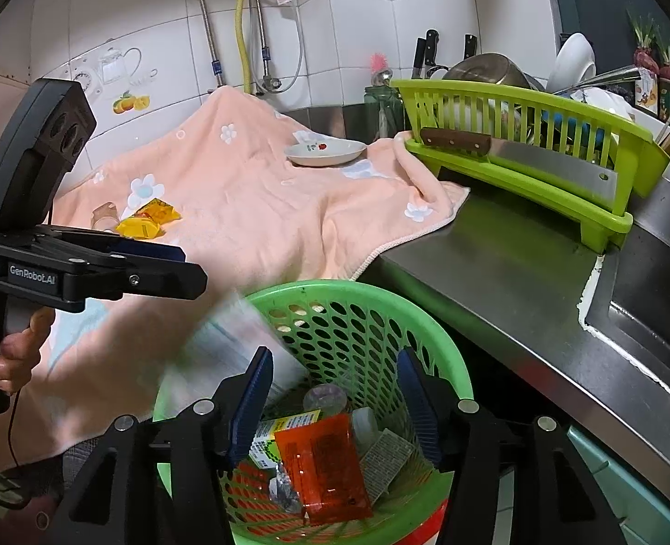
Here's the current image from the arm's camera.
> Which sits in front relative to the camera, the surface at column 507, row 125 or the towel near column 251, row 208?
the surface at column 507, row 125
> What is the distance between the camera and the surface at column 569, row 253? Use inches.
10.1 inches
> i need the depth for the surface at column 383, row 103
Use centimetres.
60.0 centimetres
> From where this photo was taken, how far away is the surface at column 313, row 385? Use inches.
14.9 inches
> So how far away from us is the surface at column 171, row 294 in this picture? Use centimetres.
12.2 centimetres
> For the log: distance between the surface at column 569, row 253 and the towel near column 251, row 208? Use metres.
0.443 metres
